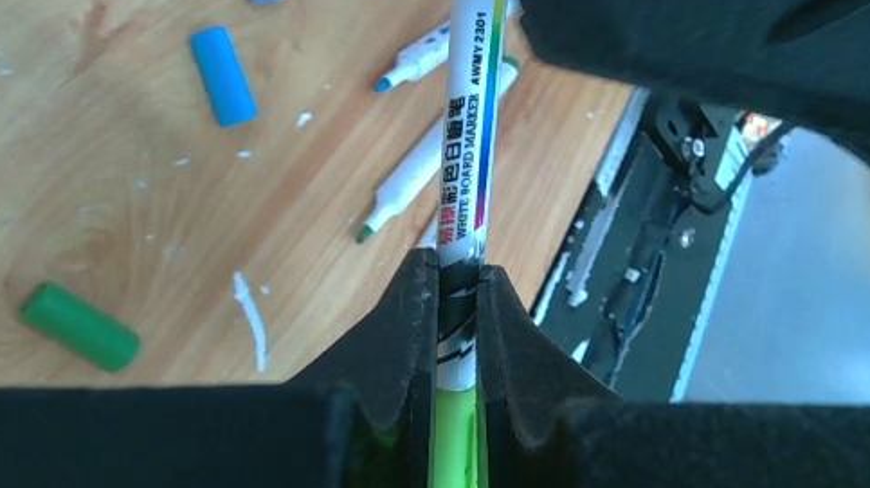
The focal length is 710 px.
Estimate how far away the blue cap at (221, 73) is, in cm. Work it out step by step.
Actual size ~ 3.0 cm
Edges: (206, 29), (239, 121)
Size in the image = sqrt((239 - 206)**2 + (121 - 29)**2) = 98 px
Depth = focal length * actual size / size in the image = 710 * 3.0 / 98 = 21.7 cm
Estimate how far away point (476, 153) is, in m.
0.139
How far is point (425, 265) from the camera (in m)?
0.133
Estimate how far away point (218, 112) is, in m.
0.224
